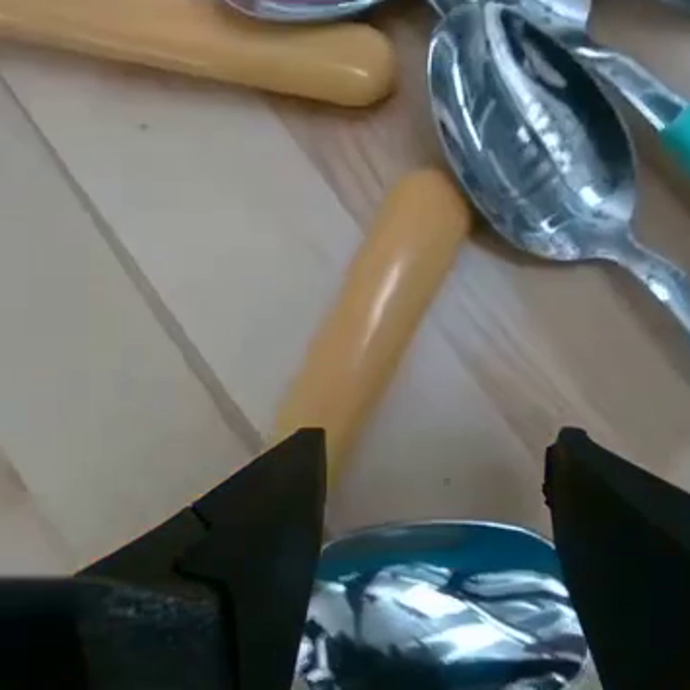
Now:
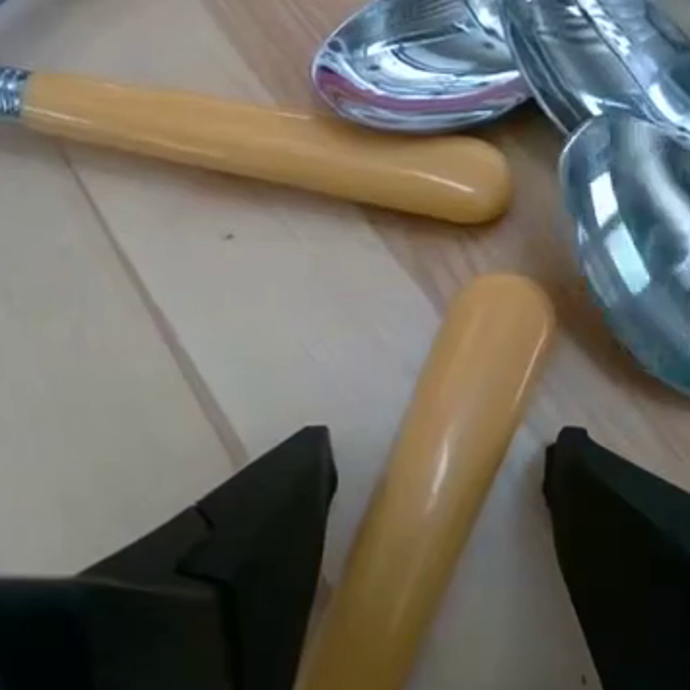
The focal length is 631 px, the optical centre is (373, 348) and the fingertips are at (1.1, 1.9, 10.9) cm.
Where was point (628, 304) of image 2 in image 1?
[476, 171]
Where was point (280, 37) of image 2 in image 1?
out of view
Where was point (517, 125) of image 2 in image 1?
[405, 8]
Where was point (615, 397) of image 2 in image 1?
[483, 261]
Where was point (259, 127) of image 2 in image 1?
[163, 19]
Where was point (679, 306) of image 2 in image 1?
[518, 172]
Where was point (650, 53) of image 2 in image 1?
out of view
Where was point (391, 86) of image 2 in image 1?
out of view
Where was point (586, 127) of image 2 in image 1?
[453, 13]
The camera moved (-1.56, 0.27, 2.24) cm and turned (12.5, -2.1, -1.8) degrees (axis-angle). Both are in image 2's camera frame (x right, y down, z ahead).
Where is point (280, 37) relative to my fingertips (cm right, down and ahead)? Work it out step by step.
Match in image 1: out of view, so can't triangulate
Depth by eye: about 14.1 cm
Right of the camera = (x - centre x) * depth / focal length = (280 - 373) * 14.1 / 631 = -2.1 cm
Down from the camera = (y - centre y) * depth / focal length = (37 - 348) * 14.1 / 631 = -6.9 cm
Offset = (right, down, depth) - fingertips = (-2.1, -6.9, 14.1) - (1.1, 1.9, 10.9) = (-3.2, -8.8, 3.2) cm
Between the fingers? no
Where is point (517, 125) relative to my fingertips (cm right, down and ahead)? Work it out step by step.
Match in image 1: (405, 8)
Lens distortion: small
Corrected for the turn = (405, 8) rotated by (-12.5, 2.1, 1.8) degrees = (432, 170)
Shift in x = 432 - 517 = -85 px
Pixels from centre = 432 - 373 = 59 px
Depth = (focal length * move right - pixels from centre * move ahead) / shift = (631 * (-1.56) - 59 * 2.24) / (-85) = (-984.36 - 132.16) / (-85) = -1116.52 / (-85) = 13.1 cm
Right of the camera = (x - centre x) * depth / focal length = (517 - 373) * 13.1 / 631 = 3.0 cm
Down from the camera = (y - centre y) * depth / focal length = (125 - 348) * 13.1 / 631 = -4.6 cm
Offset = (right, down, depth) - fingertips = (3.0, -4.6, 13.1) - (1.1, 1.9, 10.9) = (1.9, -6.5, 2.2) cm
Between the fingers? no
